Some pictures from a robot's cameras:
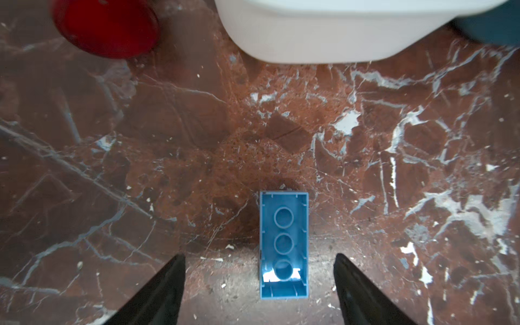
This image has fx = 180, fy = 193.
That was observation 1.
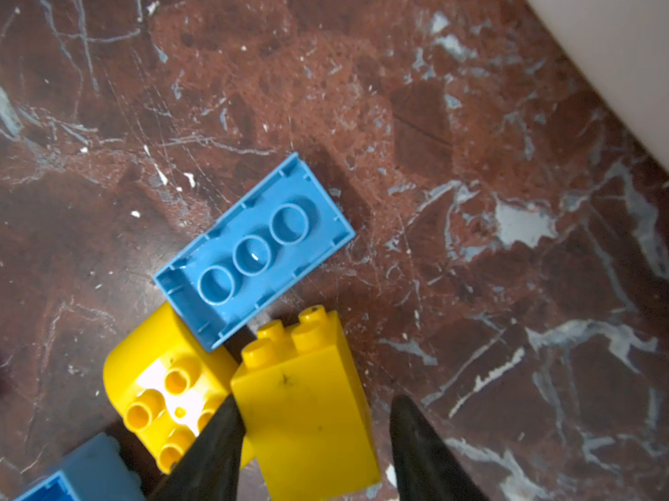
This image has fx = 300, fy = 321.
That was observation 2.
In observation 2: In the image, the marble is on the right.
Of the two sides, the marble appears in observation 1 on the left.
